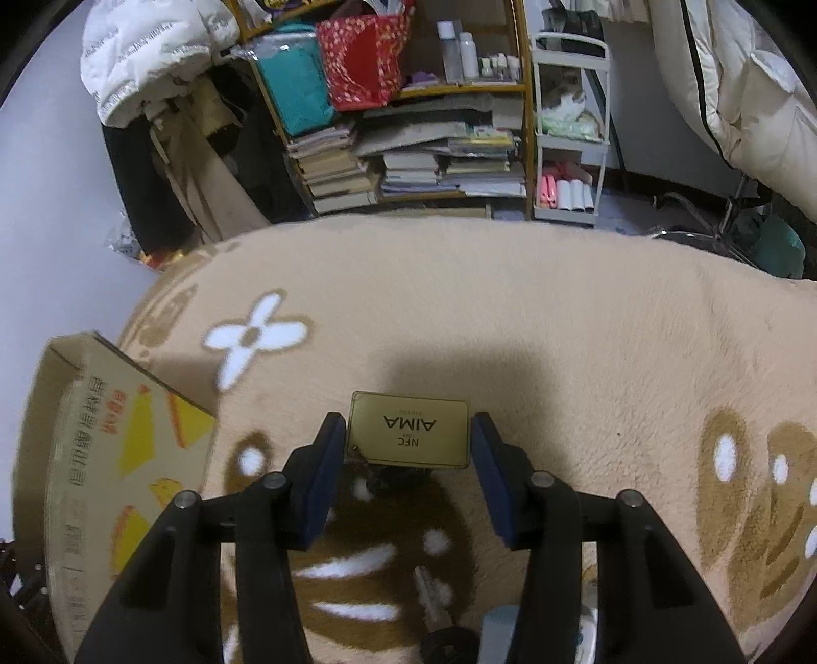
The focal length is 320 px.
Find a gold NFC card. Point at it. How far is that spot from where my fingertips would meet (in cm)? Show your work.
Where the fingertips would meet: at (410, 426), depth ≈ 12.9 cm
Gold NFC card: at (409, 445), depth ≈ 11.3 cm
Forward = object depth - fingertip depth = 11.3 - 12.9 = -1.6 cm
Right of the fingertips ≈ -0.1 cm
Down from the fingertips ≈ 0.3 cm
Total distance = sqrt(forward^2 + right^2 + down^2) = sqrt((-1.6)^2 + (-0.1)^2 + 0.3^2) = 1.6 cm
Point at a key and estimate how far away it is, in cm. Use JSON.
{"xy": [434, 598], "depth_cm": 11.1}
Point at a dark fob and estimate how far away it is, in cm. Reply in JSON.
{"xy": [383, 475], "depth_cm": 14.9}
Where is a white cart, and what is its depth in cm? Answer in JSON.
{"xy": [570, 128], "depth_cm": 56.8}
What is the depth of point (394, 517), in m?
0.137
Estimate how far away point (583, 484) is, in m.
0.126
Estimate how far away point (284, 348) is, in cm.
20.7
